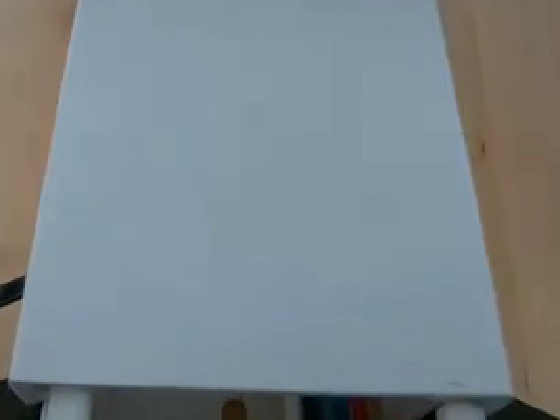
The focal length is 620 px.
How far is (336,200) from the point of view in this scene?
0.293ft

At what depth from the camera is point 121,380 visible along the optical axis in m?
0.073

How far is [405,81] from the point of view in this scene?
10.3 cm

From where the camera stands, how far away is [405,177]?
0.093 m

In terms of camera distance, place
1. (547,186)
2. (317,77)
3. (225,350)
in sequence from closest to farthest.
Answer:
(225,350)
(317,77)
(547,186)

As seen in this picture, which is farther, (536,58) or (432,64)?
(536,58)

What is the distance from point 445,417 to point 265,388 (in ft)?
0.073

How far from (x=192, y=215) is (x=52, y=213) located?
0.020 m

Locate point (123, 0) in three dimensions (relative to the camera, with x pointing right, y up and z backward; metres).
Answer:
(-0.027, 0.036, -0.108)

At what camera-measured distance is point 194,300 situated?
0.260ft

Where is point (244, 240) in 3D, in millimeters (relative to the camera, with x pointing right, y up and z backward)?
(-5, -4, -84)

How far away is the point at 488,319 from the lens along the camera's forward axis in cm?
8.2

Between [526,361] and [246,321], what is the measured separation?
2.98 inches

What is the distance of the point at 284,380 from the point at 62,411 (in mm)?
27

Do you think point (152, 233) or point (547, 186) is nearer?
point (152, 233)

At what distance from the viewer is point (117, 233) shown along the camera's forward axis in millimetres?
84

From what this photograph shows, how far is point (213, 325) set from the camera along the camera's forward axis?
0.078 m

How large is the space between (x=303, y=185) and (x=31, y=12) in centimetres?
14.4

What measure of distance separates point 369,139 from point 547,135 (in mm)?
84

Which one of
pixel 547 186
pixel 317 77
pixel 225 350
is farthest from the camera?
pixel 547 186

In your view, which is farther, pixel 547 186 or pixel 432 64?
pixel 547 186

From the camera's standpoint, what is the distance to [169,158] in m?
0.091

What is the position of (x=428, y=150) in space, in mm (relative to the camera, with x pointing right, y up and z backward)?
(21, 8, -96)
